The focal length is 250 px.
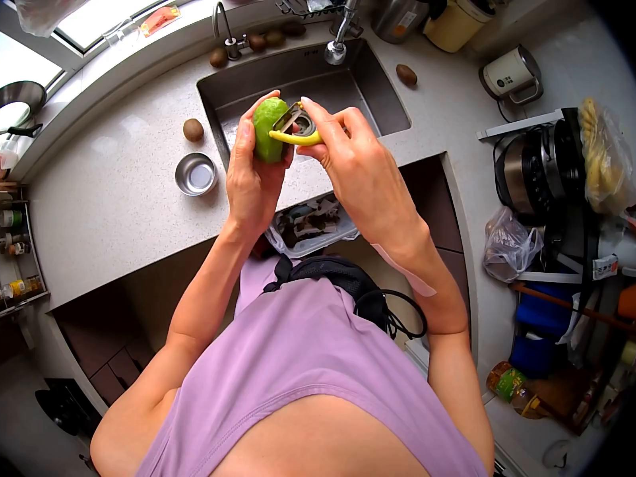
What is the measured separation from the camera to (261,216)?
0.268 m

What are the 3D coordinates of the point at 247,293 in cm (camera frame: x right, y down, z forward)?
(-14.7, 11.8, 49.6)

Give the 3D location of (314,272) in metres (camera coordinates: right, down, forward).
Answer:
(-0.007, 0.068, 0.484)

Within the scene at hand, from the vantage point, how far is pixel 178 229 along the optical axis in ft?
1.841

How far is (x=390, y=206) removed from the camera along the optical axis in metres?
0.195

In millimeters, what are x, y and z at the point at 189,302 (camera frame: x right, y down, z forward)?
(-174, 89, 294)

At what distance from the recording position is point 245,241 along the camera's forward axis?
10.61 inches

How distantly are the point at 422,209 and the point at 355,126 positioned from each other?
2.752 feet

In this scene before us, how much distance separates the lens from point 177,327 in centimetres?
29.9

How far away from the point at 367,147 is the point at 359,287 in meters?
0.315

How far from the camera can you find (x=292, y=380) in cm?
21.5

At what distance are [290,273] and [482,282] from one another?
2.259ft

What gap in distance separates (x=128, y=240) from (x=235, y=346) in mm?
538

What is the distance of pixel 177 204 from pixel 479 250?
94.2 cm

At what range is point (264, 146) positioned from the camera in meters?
0.221

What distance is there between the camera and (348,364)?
0.873 feet

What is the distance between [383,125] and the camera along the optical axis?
0.817 m

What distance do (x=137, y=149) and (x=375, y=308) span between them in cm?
72.7
